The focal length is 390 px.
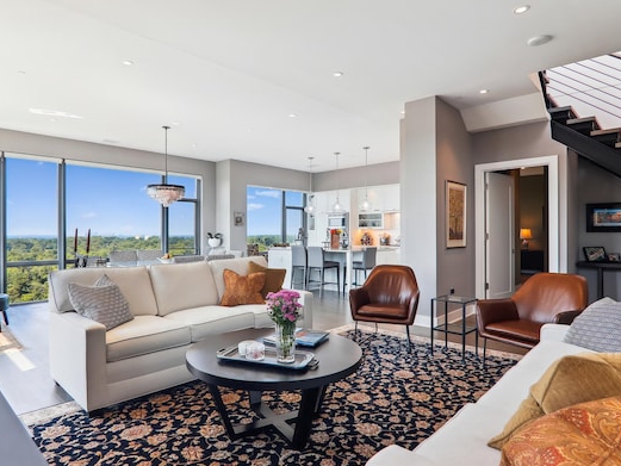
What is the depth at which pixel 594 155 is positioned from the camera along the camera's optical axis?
5.00 metres

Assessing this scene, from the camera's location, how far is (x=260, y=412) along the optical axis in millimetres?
2503

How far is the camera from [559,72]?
5.65 m

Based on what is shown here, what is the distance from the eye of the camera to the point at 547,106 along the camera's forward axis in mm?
5136

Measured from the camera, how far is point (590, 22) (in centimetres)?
337

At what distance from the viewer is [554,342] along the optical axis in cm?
256

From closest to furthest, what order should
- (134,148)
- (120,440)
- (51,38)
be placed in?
(120,440), (51,38), (134,148)

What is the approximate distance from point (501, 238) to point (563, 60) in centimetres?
306

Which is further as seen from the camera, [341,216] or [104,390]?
[341,216]

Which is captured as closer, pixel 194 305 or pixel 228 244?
pixel 194 305

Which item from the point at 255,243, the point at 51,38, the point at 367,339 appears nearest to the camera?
the point at 51,38

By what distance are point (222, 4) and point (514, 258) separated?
626 cm

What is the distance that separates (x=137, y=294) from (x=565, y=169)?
5.46 m

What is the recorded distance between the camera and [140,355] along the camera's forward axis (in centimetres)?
273

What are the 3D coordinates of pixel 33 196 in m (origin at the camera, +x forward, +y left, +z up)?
(6.77, 4.92, 0.66)

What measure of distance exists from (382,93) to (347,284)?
14.6 feet

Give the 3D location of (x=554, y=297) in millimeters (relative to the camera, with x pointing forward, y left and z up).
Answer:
(3514, -2113, -559)

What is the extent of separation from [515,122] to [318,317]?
12.3 ft

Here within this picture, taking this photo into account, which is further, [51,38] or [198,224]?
[198,224]

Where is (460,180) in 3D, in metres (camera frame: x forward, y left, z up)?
(5.67, -2.11, 0.74)

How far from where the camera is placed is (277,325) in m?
2.29

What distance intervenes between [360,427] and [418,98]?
13.6 feet

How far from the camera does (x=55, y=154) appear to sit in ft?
22.4
